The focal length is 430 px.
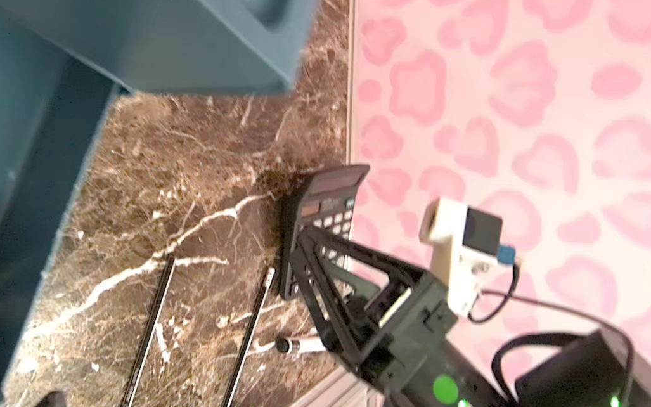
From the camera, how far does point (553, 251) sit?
0.57 metres

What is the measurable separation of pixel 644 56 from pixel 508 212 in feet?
0.64

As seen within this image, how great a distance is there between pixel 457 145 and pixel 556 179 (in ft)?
0.36

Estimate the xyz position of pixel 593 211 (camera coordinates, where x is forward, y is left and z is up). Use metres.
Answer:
(0.544, -0.276, -0.005)

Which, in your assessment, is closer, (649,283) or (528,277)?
(649,283)

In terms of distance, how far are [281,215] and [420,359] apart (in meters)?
0.23

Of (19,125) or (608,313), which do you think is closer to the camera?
(19,125)

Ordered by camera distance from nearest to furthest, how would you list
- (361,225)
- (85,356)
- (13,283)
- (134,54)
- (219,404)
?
(134,54) < (13,283) < (85,356) < (219,404) < (361,225)

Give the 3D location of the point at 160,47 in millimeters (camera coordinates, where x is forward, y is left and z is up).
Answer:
(105, 44, 39)

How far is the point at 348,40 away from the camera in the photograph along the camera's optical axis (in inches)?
20.95

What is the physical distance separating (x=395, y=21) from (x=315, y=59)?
0.18 metres

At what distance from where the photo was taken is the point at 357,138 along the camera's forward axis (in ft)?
2.19

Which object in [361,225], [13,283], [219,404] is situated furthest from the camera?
[361,225]

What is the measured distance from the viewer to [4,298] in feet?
0.49

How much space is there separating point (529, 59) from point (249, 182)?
348mm

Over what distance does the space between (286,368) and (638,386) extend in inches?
13.46

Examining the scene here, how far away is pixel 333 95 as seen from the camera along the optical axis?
519 mm

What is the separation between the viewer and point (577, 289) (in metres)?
0.57

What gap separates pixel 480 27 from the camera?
0.56 meters

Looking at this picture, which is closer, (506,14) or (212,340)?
(212,340)

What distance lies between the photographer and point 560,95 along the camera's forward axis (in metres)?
0.53

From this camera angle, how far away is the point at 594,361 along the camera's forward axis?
276mm

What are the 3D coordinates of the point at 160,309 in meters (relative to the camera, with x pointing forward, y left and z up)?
(0.346, 0.142, -0.085)
